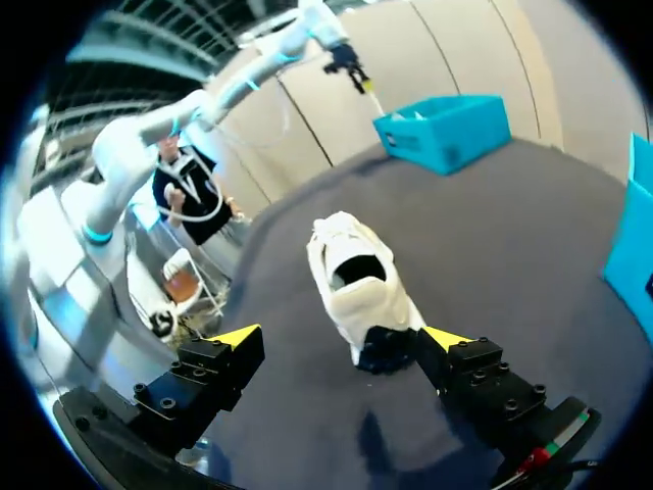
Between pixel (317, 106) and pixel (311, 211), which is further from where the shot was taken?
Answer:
My answer is pixel (317, 106).
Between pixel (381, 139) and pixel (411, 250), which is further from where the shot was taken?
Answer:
My answer is pixel (381, 139).
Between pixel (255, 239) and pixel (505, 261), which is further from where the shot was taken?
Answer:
My answer is pixel (255, 239).
